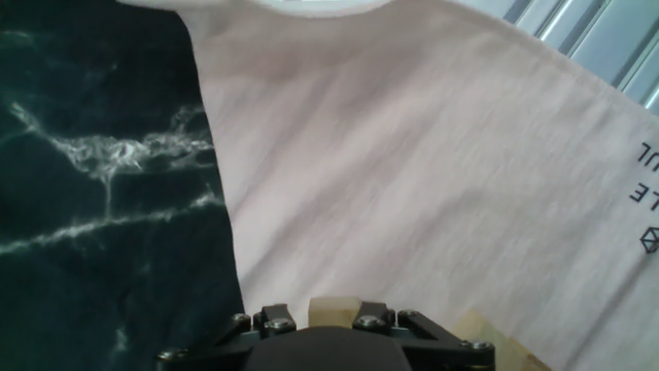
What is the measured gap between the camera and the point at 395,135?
0.29 meters

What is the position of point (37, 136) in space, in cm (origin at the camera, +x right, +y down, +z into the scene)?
(-18.2, -2.7, 28.8)

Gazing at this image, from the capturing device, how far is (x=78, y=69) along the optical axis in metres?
0.29

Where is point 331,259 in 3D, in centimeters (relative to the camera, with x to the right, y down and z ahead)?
(-0.1, 4.8, 28.8)

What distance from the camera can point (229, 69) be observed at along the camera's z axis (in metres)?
0.29

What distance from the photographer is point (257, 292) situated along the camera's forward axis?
0.29m

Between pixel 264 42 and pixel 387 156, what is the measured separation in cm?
10.5

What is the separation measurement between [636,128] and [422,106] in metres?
0.13

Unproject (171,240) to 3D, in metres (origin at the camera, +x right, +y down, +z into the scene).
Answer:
(-0.099, 0.036, 0.286)

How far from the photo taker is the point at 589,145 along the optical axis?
29.2 centimetres

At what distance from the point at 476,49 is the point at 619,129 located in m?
0.10

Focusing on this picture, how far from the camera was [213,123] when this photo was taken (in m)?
0.29

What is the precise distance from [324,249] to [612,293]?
7.10 inches

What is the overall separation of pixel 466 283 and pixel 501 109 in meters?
0.11

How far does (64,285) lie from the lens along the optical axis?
0.931 ft

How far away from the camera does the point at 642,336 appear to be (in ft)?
0.95

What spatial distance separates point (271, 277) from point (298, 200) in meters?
0.05

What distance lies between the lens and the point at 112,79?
290 millimetres
